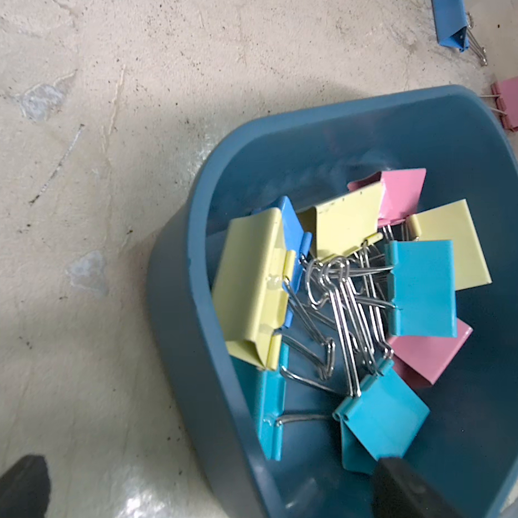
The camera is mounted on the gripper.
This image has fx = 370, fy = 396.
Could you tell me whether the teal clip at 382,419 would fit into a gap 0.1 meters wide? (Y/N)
Y
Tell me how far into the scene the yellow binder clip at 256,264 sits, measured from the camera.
about 0.142 meters
